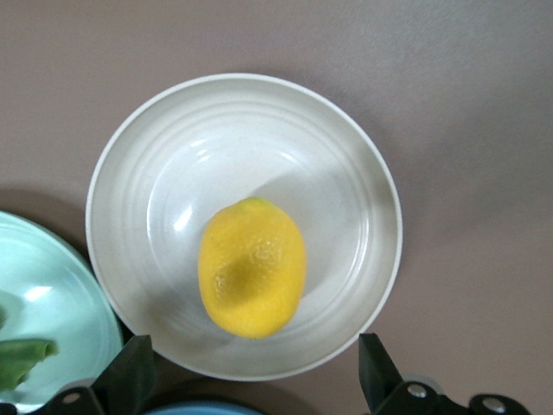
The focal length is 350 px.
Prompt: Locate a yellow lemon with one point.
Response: (252,267)

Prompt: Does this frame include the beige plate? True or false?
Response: true

